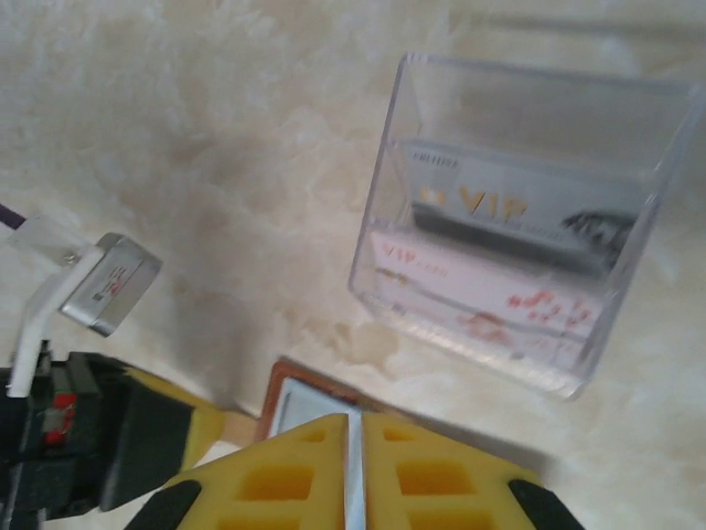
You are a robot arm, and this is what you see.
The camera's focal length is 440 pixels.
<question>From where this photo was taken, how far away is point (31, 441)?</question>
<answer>Measured from the camera, point (31, 441) is 6.4 inches away.</answer>
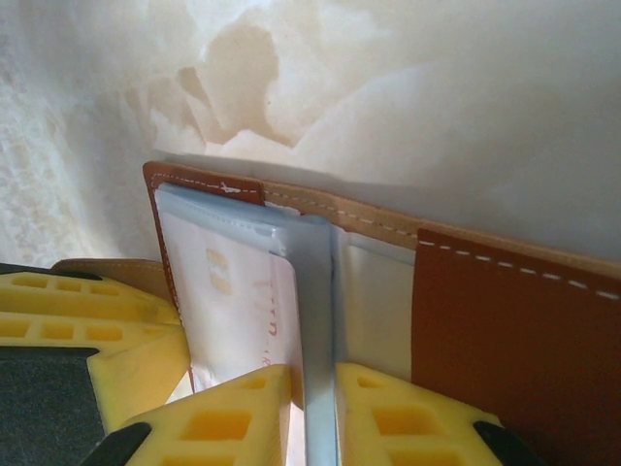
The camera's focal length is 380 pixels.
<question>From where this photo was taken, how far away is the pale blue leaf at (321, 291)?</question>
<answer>Measured from the camera, the pale blue leaf at (321, 291) is 3.3 inches away.</answer>
